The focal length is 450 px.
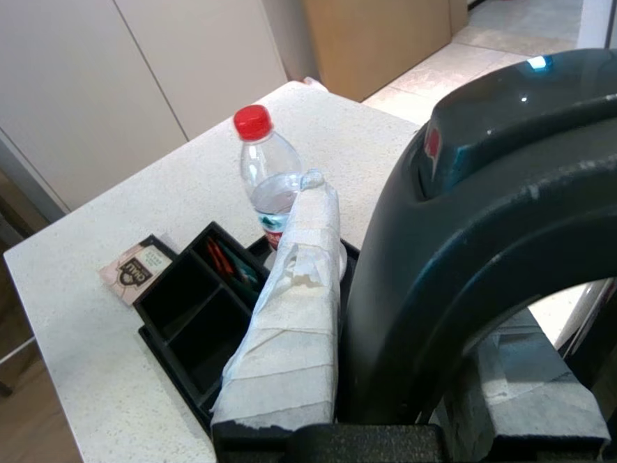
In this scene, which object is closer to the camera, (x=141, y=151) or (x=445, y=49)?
(x=141, y=151)

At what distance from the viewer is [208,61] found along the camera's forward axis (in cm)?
171.3

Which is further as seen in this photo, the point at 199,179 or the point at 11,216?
the point at 11,216

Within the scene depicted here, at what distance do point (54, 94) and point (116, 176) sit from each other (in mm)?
350

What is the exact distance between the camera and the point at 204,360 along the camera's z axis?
45.6cm

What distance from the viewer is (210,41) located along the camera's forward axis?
1680 millimetres

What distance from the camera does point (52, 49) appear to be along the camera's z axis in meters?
1.441

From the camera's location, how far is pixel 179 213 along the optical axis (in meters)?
0.651

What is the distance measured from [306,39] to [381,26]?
447 millimetres

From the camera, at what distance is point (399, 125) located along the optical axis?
0.678 metres

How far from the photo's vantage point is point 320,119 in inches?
29.52

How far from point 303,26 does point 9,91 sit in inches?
49.34

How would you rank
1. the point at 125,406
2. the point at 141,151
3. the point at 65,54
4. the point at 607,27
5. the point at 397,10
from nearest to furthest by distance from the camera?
the point at 125,406 → the point at 607,27 → the point at 65,54 → the point at 141,151 → the point at 397,10

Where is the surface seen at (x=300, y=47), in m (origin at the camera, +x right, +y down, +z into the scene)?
(-0.037, -0.891, 2.174)

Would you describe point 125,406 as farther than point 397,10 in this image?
No

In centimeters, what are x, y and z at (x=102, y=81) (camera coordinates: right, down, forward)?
(-69.4, -50.7, 155.7)

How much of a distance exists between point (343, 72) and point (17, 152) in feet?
4.946

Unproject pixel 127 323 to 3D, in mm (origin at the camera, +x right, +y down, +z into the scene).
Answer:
(-205, 104, 521)

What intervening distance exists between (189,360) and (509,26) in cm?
297.2

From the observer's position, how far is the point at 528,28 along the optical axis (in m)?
2.598

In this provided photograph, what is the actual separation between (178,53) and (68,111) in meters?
0.424

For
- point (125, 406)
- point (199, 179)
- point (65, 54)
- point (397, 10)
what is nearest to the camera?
point (125, 406)

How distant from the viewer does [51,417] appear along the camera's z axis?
1463mm
